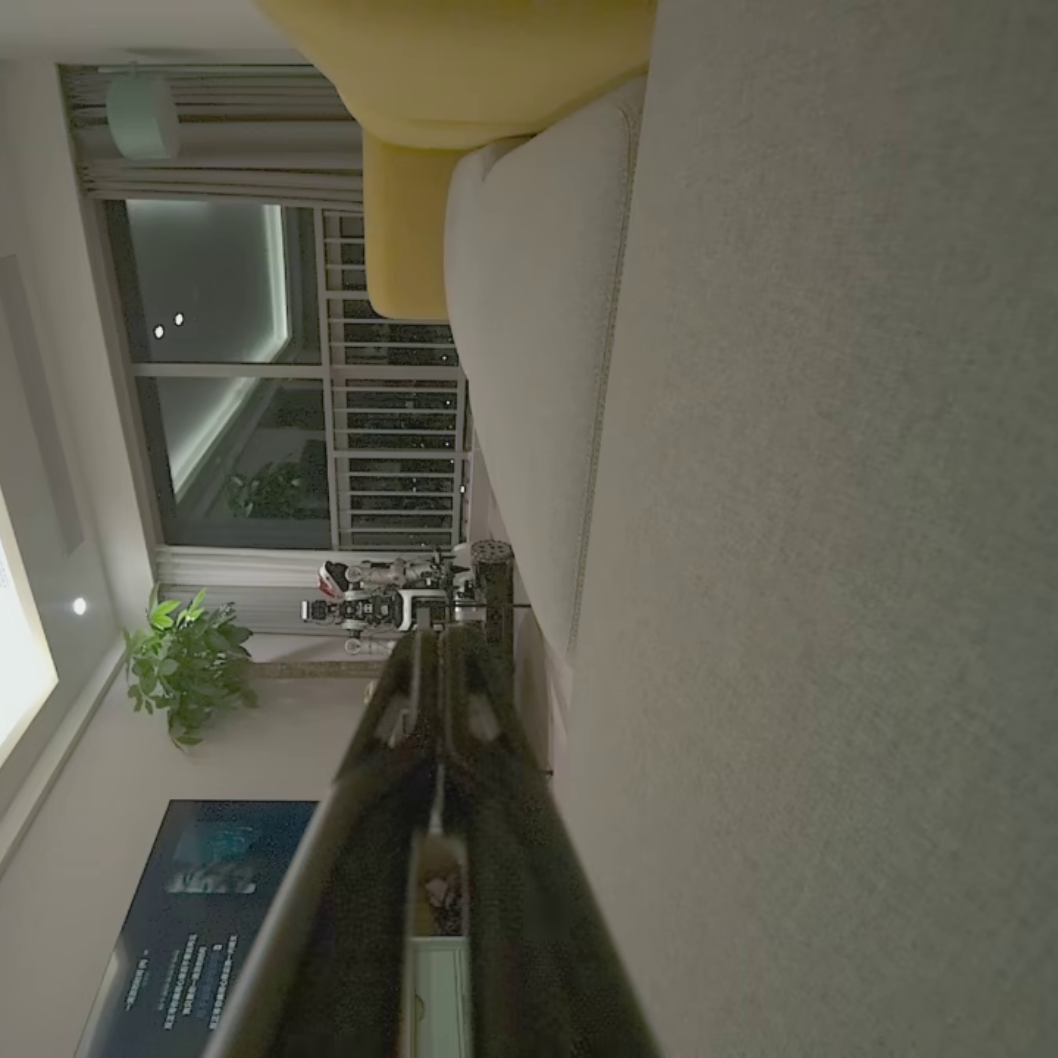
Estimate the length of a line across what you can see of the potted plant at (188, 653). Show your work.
True span: about 78.5 cm
Opposite edges: (186, 601), (194, 743)
Apparent span = sqrt((194 - 186)^2 + (743 - 601)^2) = 142 px
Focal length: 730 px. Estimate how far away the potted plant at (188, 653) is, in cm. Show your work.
Distance = focal length * true span / apparent span = 730 * 78.5 / 142 = 403.6 cm
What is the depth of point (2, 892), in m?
3.01
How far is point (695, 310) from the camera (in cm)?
27.2
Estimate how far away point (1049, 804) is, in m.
0.14
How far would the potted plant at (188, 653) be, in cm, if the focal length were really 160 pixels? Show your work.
Distance = focal length * true span / apparent span = 160 * 78.5 / 142 = 88.5 cm
